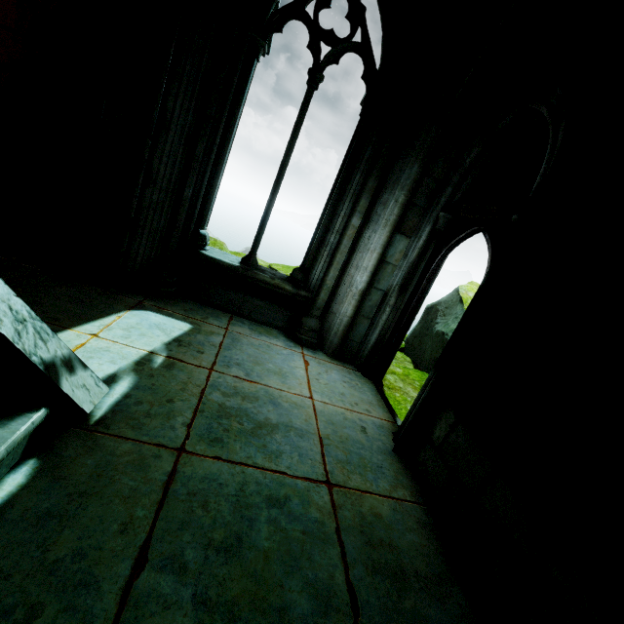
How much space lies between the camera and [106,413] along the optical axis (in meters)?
2.13

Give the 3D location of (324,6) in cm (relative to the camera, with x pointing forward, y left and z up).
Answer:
(389, -15, 381)

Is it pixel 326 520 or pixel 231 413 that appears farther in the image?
pixel 231 413

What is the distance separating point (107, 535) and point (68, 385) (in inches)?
34.0

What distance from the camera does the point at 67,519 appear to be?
1485mm

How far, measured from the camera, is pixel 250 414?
2717 mm

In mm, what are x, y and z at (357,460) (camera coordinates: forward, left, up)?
(2719, -395, -1296)

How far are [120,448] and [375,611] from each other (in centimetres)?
171

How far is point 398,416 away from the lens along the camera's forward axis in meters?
3.71

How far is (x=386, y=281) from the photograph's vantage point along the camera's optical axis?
14.5ft

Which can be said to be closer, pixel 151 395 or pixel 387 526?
pixel 387 526

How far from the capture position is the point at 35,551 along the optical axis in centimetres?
133

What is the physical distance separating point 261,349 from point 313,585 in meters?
2.62

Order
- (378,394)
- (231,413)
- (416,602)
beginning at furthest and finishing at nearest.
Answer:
(378,394), (231,413), (416,602)

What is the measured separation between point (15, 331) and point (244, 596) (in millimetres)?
1826

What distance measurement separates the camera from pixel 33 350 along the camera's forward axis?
176 cm

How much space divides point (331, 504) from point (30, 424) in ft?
6.08

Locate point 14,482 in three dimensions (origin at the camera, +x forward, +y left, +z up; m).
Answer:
(1.54, 1.47, -0.84)

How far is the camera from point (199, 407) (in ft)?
8.39

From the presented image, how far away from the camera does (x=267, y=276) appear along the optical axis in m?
4.64

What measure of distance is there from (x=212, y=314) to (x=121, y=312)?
118cm

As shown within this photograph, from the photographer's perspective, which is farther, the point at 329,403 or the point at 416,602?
the point at 329,403

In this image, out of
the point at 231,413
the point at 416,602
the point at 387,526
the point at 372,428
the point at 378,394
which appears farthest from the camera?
the point at 378,394
